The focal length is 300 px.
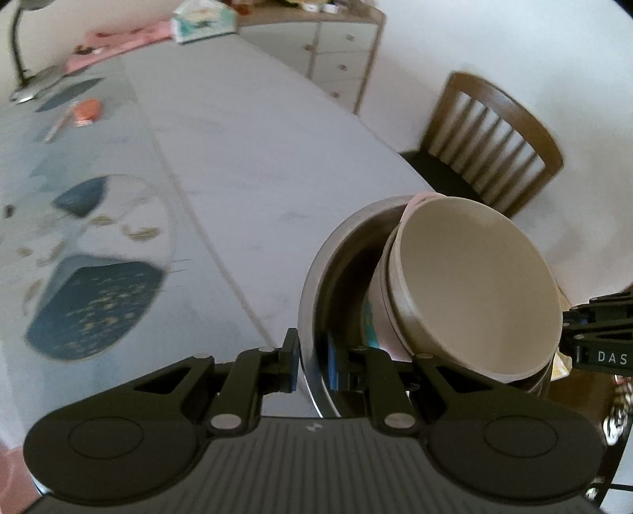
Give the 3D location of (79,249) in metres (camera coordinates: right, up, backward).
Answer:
(-0.277, 0.017, -0.270)

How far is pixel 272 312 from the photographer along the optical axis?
277mm

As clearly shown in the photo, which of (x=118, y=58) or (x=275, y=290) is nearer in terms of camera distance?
(x=275, y=290)

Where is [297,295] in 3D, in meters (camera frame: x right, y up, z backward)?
(-0.016, -0.031, -0.290)

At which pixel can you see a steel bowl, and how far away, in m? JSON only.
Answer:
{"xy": [317, 273], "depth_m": 0.150}

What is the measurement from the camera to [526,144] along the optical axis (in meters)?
0.710

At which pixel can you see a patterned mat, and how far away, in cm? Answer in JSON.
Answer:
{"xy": [91, 301], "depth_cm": 24.6}

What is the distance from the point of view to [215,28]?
0.580 metres

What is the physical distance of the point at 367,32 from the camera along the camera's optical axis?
88.5 cm

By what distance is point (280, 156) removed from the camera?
1.256 ft

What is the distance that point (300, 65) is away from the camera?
885 mm

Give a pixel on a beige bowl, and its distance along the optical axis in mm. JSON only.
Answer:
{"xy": [475, 285], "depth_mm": 165}

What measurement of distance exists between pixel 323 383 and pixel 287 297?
16.6 centimetres

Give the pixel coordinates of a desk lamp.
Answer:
(24, 75)

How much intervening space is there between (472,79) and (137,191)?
0.951 m

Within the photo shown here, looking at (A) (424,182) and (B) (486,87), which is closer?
(A) (424,182)

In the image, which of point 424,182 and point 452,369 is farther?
point 424,182

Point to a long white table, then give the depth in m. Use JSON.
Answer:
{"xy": [245, 150], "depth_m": 0.380}

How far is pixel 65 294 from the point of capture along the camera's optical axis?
0.242 m

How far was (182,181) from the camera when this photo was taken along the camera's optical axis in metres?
0.339

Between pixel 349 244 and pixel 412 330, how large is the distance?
0.061 m

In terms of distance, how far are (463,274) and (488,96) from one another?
0.884 metres
